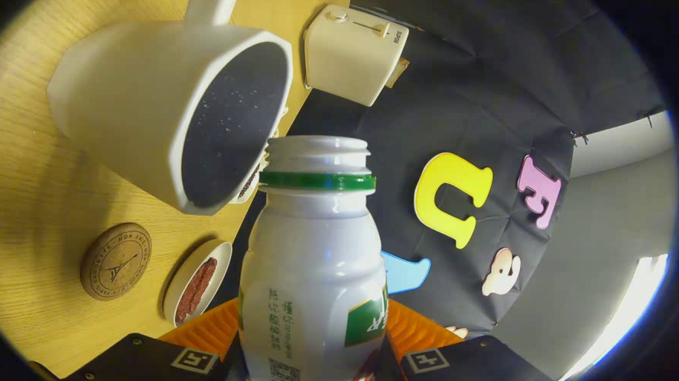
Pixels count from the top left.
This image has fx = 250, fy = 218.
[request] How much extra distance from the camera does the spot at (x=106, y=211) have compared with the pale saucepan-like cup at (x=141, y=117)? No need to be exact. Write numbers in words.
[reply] seventy-nine millimetres
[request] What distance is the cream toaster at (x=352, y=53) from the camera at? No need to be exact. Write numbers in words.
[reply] three hundred sixty-nine millimetres
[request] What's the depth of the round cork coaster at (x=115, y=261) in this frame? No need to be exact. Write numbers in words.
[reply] one hundred thirty-nine millimetres
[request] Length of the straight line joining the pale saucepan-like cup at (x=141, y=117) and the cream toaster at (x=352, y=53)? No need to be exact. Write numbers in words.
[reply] four hundred fifteen millimetres
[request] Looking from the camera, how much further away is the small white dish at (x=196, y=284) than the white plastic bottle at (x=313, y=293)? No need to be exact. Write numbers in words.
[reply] two hundred eighteen millimetres
